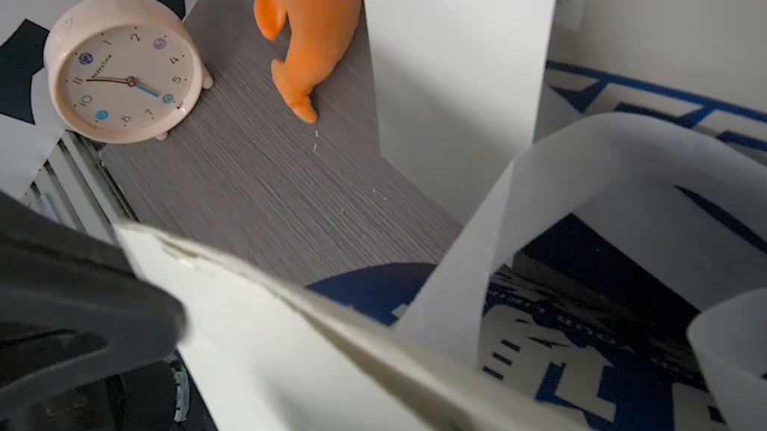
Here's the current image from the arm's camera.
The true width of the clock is 12.2 centimeters.
